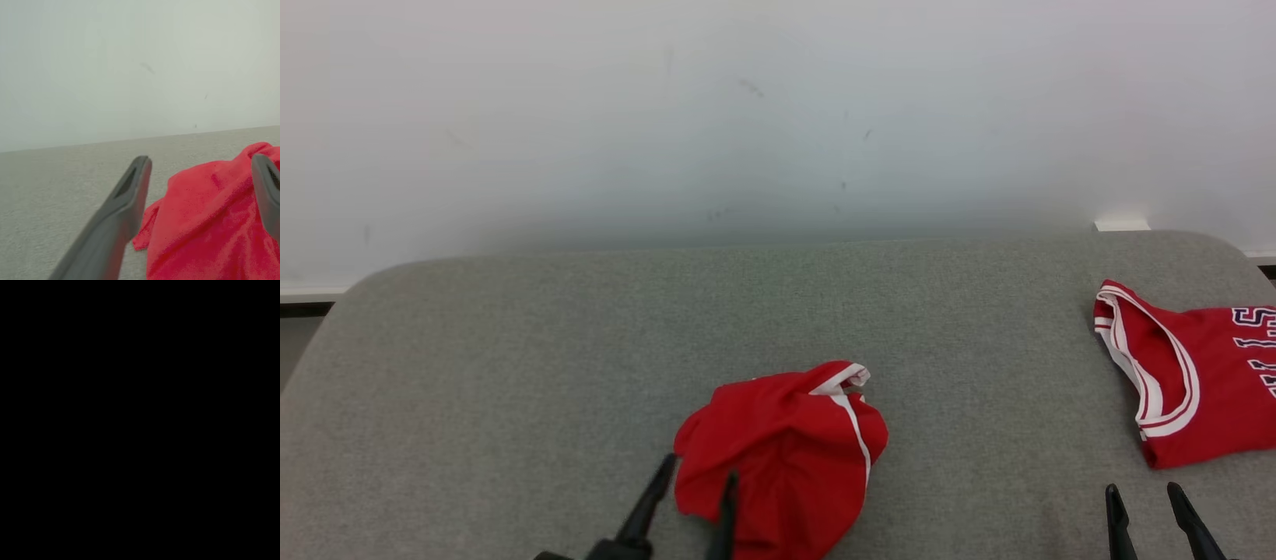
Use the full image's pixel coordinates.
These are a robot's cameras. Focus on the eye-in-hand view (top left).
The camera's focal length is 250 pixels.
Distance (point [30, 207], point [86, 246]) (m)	0.258
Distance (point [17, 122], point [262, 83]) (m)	0.654
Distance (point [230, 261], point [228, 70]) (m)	0.600
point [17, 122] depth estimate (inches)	26.6
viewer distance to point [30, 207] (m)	0.302
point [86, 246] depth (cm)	6.9
